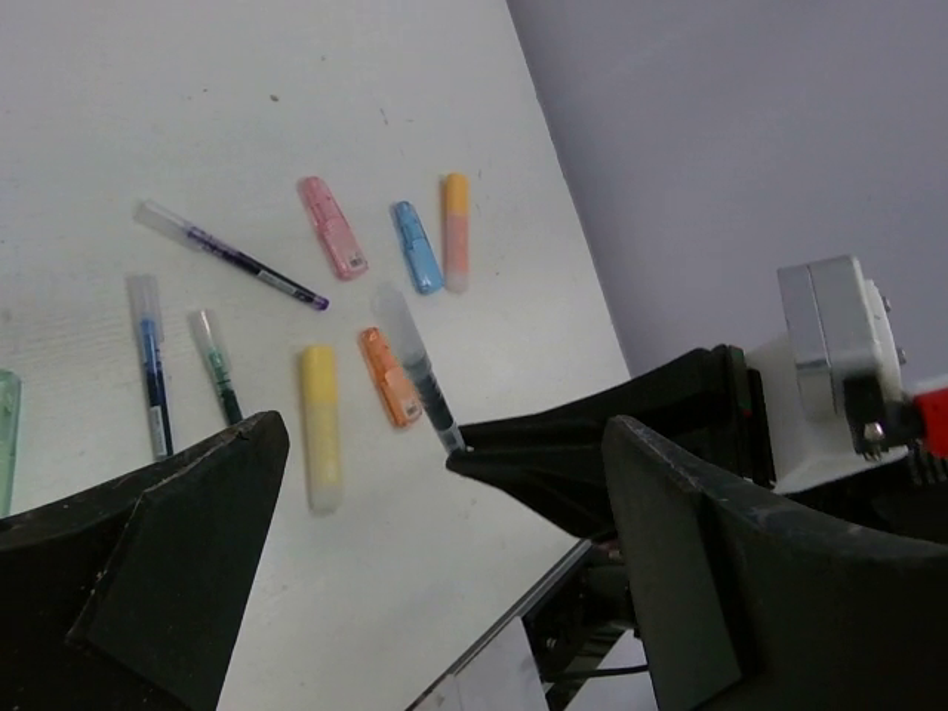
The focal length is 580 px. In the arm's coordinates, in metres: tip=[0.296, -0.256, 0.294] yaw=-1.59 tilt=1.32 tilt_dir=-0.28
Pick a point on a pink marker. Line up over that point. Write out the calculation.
Pink marker: at (334, 225)
Where the gripper would land: (116, 496)
Gap right in the picture: about 0.111 m
Gap up in the picture: about 0.217 m
Picture right, in the arm's axes = (cos(yaw), sin(yaw)) = (cos(-1.59), sin(-1.59)) = (-0.019, -1.000)
Picture up, in the arm's axes = (-sin(yaw), cos(yaw)) = (1.000, -0.019)
Move = gap right * picture right + gap up * picture up = 0.111 * (-0.019, -1.000) + 0.217 * (1.000, -0.019) = (0.215, -0.115) m
Goal = tip + move = (0.296, -0.256) + (0.215, -0.115) = (0.511, -0.371) m
Distance to move = sqrt(0.215^2 + (-0.115)^2) = 0.244 m
Lined up before moving (within 0.02 m)? 0.244 >= 0.02, so no
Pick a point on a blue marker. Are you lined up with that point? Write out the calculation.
Blue marker: at (418, 246)
Where the gripper would land: (116, 496)
Gap right in the picture: about 0.197 m
Gap up in the picture: about 0.233 m
Picture right, in the arm's axes = (cos(yaw), sin(yaw)) = (cos(-1.59), sin(-1.59)) = (-0.019, -1.000)
Picture up, in the arm's axes = (-sin(yaw), cos(yaw)) = (1.000, -0.019)
Move = gap right * picture right + gap up * picture up = 0.197 * (-0.019, -1.000) + 0.233 * (1.000, -0.019) = (0.229, -0.201) m
Goal = tip + move = (0.296, -0.256) + (0.229, -0.201) = (0.525, -0.457) m
Distance to move = sqrt(0.229^2 + (-0.201)^2) = 0.305 m
Lined up (within 0.02 m)? 0.305 >= 0.02, so no
